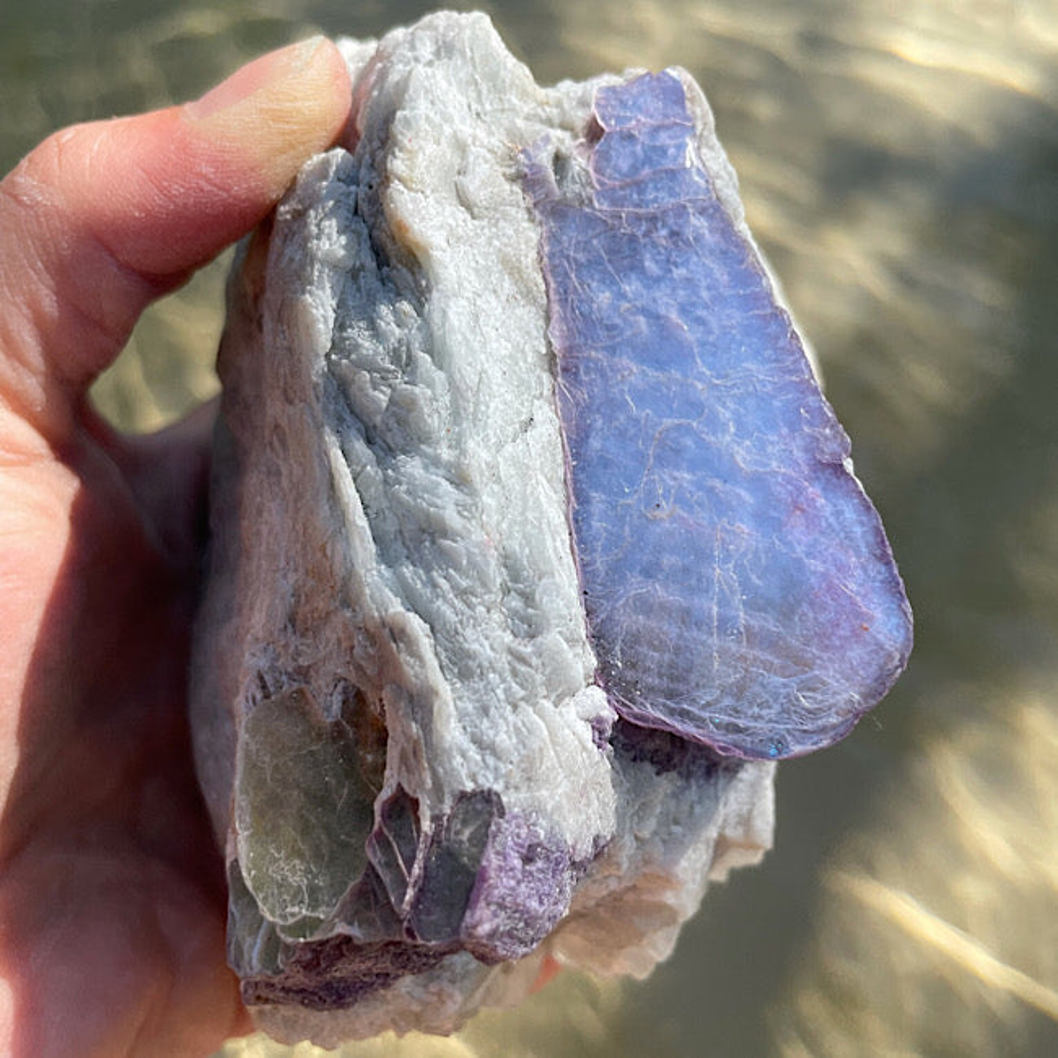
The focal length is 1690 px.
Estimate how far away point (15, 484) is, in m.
0.23
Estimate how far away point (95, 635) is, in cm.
23.9
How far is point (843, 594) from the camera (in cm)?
19.2
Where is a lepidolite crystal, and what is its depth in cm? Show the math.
Position in the image: (511, 544)
Endpoints: (454, 1024), (560, 88)
Span in the image = √((560 − 454)² + (1024 − 88)²) = 942 px
Actual span ≈ 10.8 cm
Depth = focal length × actual span / span in the image = 1690 × 10.8 / 942 = 19.4 cm
